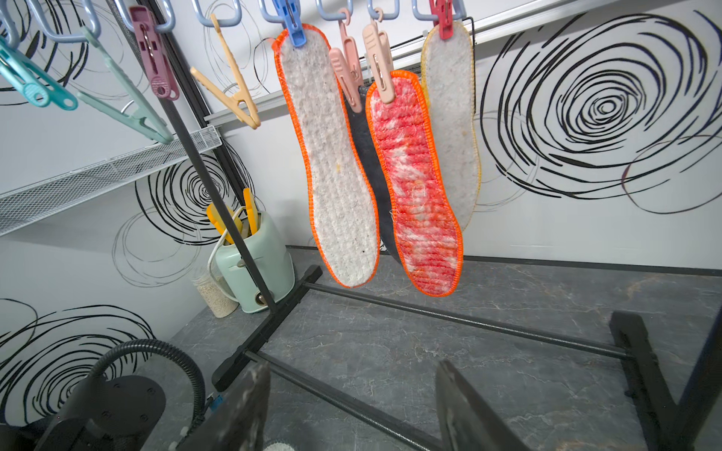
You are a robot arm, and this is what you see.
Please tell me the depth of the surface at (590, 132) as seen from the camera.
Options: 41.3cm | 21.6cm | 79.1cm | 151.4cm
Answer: 41.3cm
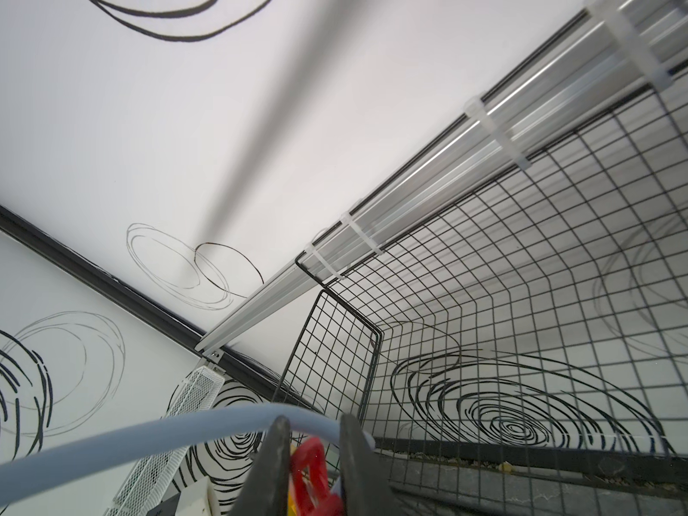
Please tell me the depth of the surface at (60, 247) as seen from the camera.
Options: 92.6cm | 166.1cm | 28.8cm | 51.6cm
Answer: 51.6cm
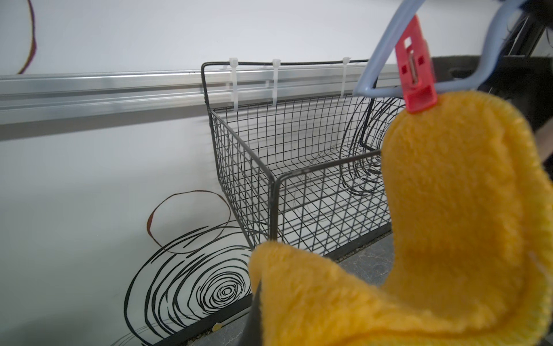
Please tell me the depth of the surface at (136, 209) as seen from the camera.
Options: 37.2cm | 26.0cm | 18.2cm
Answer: 26.0cm
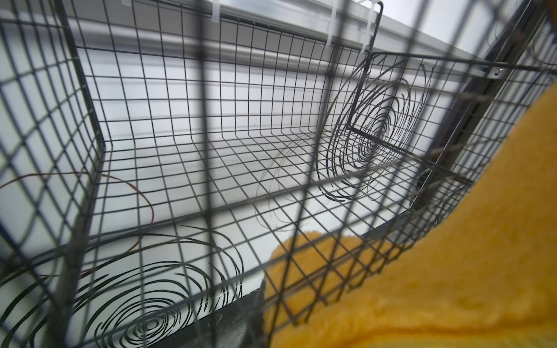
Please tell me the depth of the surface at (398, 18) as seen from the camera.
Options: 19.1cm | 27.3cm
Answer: 27.3cm
